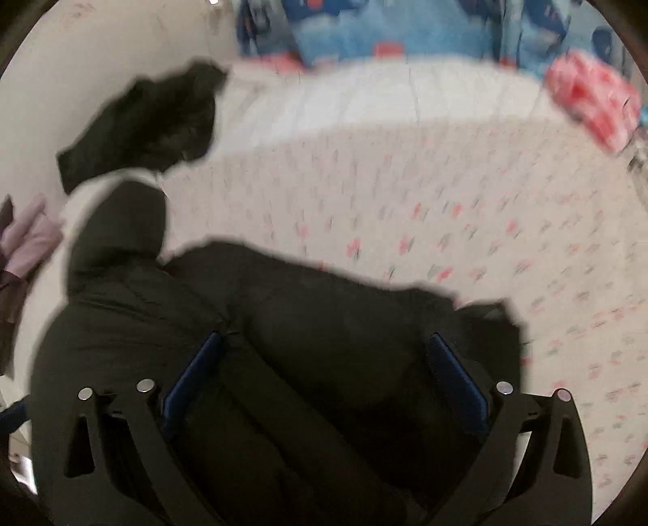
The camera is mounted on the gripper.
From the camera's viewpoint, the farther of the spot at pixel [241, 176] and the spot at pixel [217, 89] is the spot at pixel [217, 89].
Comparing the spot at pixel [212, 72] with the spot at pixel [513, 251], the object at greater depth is the spot at pixel [212, 72].
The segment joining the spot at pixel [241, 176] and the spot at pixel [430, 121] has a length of 34.4 cm.
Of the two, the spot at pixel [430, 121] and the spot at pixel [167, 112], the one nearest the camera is the spot at pixel [430, 121].
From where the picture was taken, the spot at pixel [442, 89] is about 38.2 cm away.
